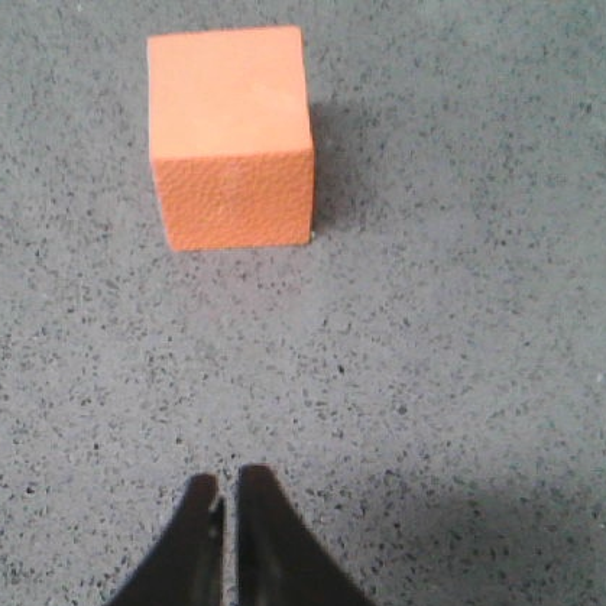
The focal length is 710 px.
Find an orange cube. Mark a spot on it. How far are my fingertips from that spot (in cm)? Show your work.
Where the fingertips would meet: pixel (244, 525), depth ≈ 11.7 cm
Orange cube: pixel (233, 151), depth ≈ 24.9 cm
Forward = object depth - fingertip depth = 24.9 - 11.7 = 13.2 cm
Right of the fingertips ≈ -0.1 cm
Down from the fingertips ≈ -9.4 cm
Straight-line distance = √(forward² + right² + down²) = √(13.2² + (-0.1)² + (-9.4)²) = 16.2 cm
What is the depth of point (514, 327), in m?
0.277
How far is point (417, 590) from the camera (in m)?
0.235
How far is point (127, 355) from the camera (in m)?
0.281
